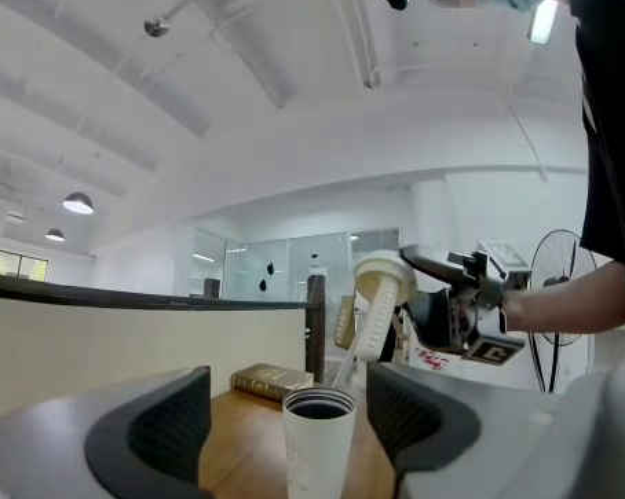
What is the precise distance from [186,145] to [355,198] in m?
3.284

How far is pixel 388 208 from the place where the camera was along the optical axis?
383.7 centimetres

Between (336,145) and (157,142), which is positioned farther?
(157,142)

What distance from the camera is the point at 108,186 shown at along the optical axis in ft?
10.719

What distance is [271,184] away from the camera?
230.0cm

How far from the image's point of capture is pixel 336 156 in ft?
6.976

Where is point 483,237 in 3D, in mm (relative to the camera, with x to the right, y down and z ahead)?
(1443, -128, 1509)

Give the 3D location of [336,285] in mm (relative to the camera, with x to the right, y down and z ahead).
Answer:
(453, 664, 3827)

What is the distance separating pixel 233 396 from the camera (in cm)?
49.2

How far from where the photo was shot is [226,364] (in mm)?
557

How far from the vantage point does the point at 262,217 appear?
4.634m

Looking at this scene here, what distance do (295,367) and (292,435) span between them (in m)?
0.984

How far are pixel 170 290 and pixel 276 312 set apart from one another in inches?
111.17

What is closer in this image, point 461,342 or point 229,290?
point 461,342

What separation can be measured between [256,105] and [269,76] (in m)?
0.490

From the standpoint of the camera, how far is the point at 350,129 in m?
2.170

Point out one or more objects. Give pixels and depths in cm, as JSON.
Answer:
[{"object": "brown book", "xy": [270, 382], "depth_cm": 52.2}, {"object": "white bottle", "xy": [317, 454], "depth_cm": 15.0}]

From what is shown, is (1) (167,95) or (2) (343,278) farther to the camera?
(2) (343,278)
